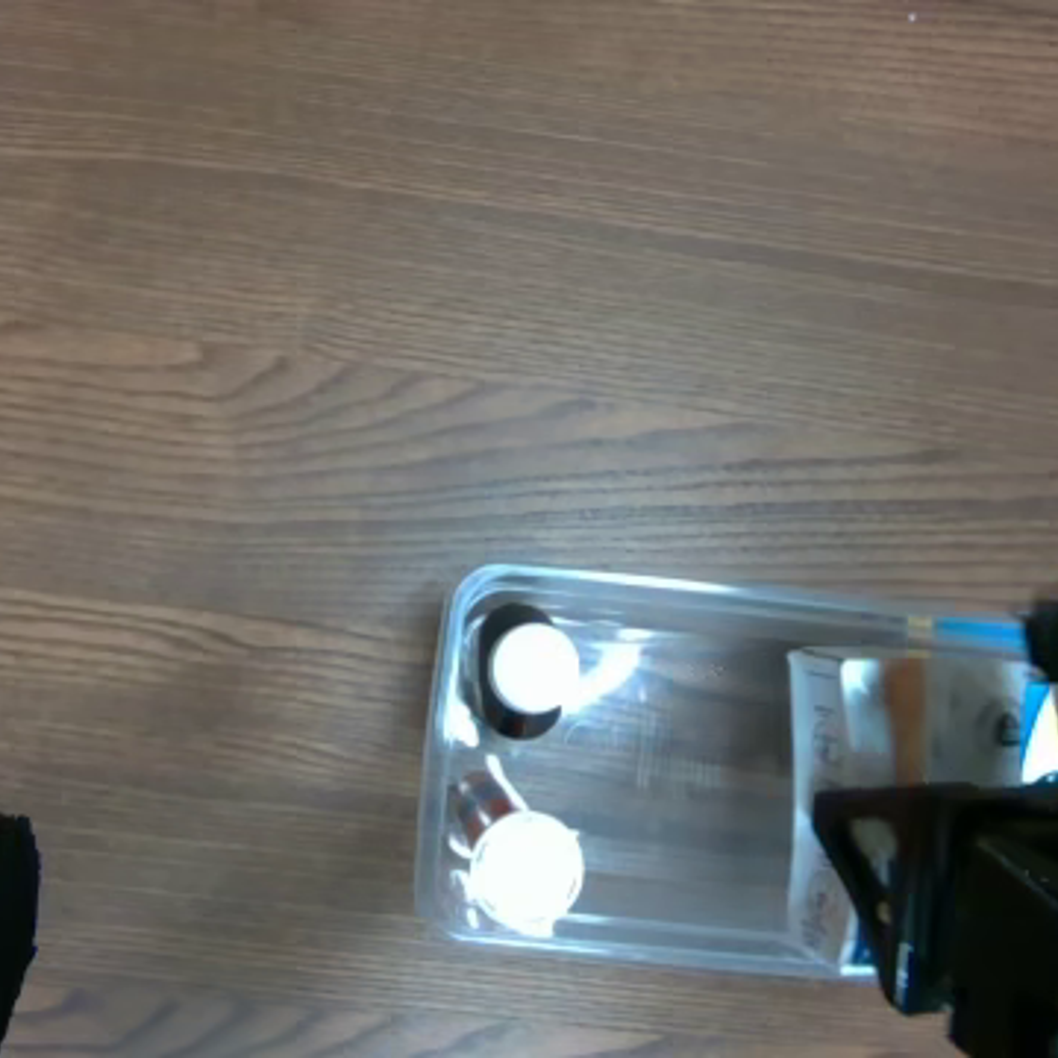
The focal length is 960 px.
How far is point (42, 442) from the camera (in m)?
0.43
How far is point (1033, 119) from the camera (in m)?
0.52
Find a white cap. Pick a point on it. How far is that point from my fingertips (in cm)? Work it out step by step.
Where the fingertips would meet: at (480, 869), depth ≈ 9.5 cm
White cap: at (533, 665), depth ≈ 32.0 cm
Ahead = object depth - fingertip depth = 32.0 - 9.5 = 22.5 cm
Right of the fingertips ≈ 1.5 cm
Down from the fingertips ≈ 1.1 cm
Distance = √(ahead² + right² + down²) = √(22.5² + 1.5² + 1.1²) = 22.6 cm
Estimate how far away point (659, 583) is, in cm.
45.0
